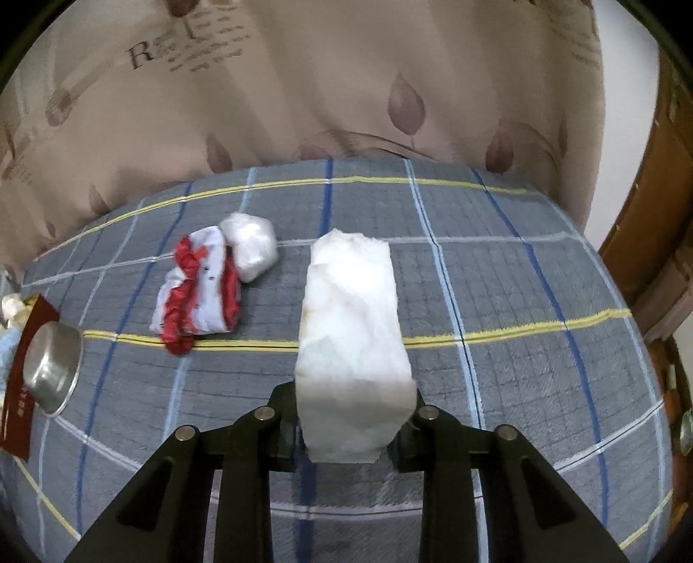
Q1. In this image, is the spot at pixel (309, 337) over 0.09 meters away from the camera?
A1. No

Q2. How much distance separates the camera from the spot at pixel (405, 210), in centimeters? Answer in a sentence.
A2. From where the picture was taken, the spot at pixel (405, 210) is about 27.5 centimeters away.

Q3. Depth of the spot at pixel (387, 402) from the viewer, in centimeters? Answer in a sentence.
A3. Along the camera's viewing axis, the spot at pixel (387, 402) is 6.3 centimeters out.

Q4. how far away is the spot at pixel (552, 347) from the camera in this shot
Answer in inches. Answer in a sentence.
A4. The distance between the lens and the spot at pixel (552, 347) is 6.3 inches.

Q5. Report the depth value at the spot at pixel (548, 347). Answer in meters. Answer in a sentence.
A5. Measured from the camera, the spot at pixel (548, 347) is 0.162 meters away.

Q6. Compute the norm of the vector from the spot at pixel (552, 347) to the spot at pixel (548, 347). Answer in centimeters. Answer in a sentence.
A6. distance from the spot at pixel (552, 347) to the spot at pixel (548, 347) is roughly 0.4 centimeters

